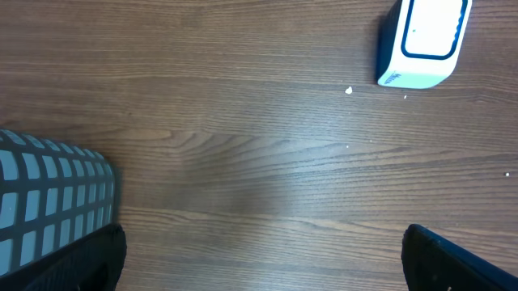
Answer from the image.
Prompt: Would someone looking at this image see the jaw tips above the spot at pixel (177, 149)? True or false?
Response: false

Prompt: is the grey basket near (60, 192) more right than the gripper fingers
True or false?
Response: false

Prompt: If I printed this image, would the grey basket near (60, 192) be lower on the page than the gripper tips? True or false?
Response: false

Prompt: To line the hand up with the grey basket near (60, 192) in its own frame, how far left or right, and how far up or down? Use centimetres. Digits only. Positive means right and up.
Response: -19.7, -8.1

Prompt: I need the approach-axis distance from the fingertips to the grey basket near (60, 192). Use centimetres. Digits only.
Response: 13.9

